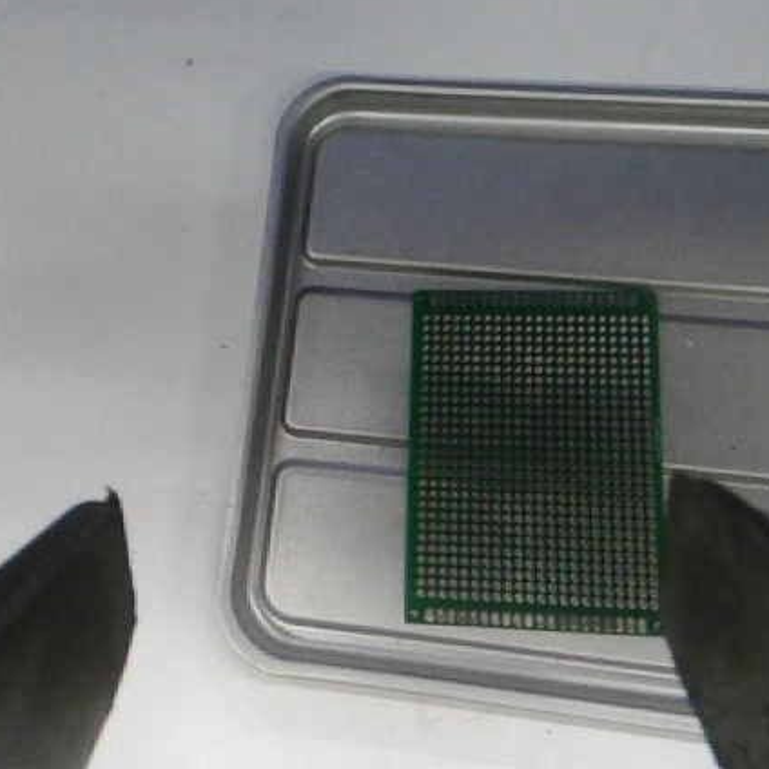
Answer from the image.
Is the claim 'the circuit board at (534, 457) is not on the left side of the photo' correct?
Yes
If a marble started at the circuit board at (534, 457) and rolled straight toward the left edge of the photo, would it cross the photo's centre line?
Yes
